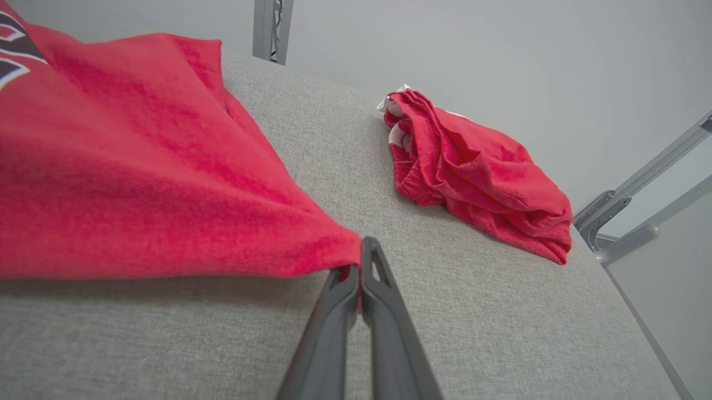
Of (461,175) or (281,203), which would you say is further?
(461,175)

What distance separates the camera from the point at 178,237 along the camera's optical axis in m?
0.106

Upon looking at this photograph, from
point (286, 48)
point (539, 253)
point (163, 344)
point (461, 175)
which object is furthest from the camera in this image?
point (286, 48)

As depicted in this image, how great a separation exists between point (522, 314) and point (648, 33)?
69.4 cm

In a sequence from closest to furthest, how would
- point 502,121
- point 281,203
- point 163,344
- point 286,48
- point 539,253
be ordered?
point 163,344, point 281,203, point 539,253, point 286,48, point 502,121

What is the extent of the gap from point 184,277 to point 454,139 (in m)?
0.154

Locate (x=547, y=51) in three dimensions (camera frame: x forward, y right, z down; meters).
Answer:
(0.530, 0.384, -0.294)

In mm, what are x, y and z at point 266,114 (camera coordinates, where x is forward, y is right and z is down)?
(211, -67, -66)

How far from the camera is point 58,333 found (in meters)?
0.087

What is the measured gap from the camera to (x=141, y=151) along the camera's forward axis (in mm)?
120

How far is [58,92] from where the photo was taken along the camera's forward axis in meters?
0.122

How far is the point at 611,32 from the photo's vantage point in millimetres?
496

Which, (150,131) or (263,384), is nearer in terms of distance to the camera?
(263,384)

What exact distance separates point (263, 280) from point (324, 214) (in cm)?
3.9

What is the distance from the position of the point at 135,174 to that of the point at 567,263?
286mm

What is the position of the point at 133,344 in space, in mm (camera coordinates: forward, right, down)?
(92, -76, 50)

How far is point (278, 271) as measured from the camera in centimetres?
10.9

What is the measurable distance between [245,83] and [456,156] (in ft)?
0.629

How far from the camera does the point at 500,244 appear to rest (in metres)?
0.195

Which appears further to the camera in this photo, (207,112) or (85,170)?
(207,112)

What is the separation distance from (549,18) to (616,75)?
210 millimetres

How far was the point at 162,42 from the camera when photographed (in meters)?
0.170

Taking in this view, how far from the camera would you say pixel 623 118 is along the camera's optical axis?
2.002 feet
